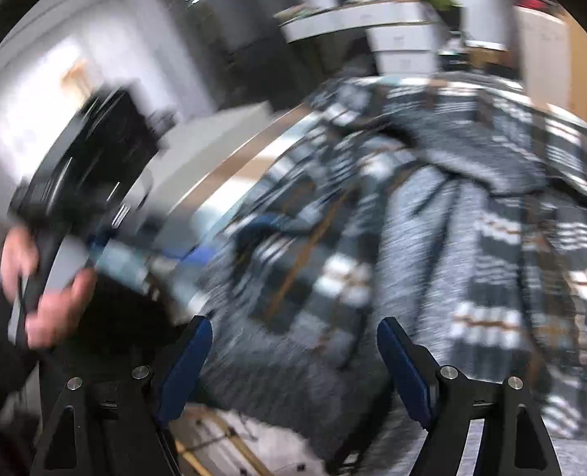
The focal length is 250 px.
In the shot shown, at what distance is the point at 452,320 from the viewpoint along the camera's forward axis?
0.14 m

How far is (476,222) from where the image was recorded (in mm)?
175

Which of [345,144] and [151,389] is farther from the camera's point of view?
[345,144]

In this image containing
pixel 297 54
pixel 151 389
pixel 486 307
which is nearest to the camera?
pixel 151 389

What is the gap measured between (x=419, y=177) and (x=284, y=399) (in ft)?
0.74

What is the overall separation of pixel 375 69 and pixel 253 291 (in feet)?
5.63

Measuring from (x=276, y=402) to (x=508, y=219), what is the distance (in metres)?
0.24

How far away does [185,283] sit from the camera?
0.26 meters

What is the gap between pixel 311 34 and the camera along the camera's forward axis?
1316 mm

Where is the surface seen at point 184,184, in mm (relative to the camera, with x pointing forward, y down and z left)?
(414, -96, 191)

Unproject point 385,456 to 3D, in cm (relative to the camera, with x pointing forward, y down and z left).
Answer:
(9.6, 12.1, -5.1)

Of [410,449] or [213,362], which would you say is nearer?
[410,449]

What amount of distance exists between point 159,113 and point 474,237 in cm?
203.8

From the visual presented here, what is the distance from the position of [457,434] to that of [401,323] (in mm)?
106

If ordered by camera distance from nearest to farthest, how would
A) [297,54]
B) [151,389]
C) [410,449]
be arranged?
[151,389], [410,449], [297,54]

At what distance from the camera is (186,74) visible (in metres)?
2.28

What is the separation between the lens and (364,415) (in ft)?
0.38

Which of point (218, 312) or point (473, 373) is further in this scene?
point (218, 312)

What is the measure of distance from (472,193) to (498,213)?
0.03m

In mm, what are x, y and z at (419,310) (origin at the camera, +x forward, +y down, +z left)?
(145, 46, -81)

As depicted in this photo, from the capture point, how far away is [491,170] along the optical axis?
0.637 feet

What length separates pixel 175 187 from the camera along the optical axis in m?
0.40

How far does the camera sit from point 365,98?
33.6cm
